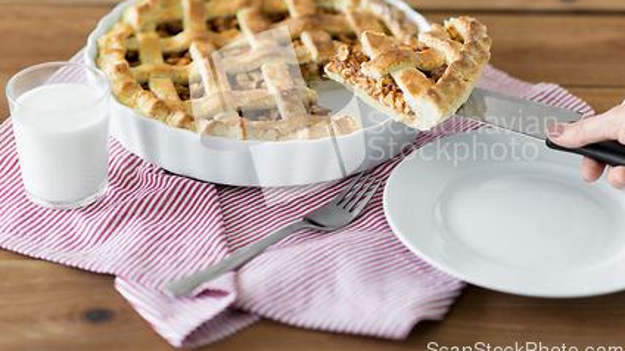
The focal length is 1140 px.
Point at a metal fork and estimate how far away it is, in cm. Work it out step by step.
Pixel: (311, 221)
Edges: (167, 294), (379, 183)
Apparent size = √((379 − 167)² + (294 − 183)²) = 239 px
Actual size ≈ 16.9 cm
Distance = focal length × actual size / apparent size = 1140 × 16.9 / 239 = 80.6 cm
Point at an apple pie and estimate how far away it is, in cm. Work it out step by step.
Pixel: (242, 53)
Edges: (100, 68), (416, 36)
Apparent size = √((416 − 100)² + (68 − 36)²) = 318 px
Actual size ≈ 26.2 cm
Distance = focal length × actual size / apparent size = 1140 × 26.2 / 318 = 93.9 cm
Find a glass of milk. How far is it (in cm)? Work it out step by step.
Pixel: (61, 133)
Edges: (55, 62), (68, 208)
Apparent size = √((68 − 55)² + (208 − 62)²) = 147 px
Actual size ≈ 10.3 cm
Distance = focal length × actual size / apparent size = 1140 × 10.3 / 147 = 79.9 cm
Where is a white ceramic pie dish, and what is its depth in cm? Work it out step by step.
Pixel: (261, 154)
Edges: (111, 112), (414, 130)
Apparent size = √((414 − 111)² + (130 − 112)²) = 304 px
Actual size ≈ 22.1 cm
Distance = focal length × actual size / apparent size = 1140 × 22.1 / 304 = 82.9 cm
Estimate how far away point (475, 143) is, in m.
0.862
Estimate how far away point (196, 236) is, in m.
0.788
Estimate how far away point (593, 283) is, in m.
0.723
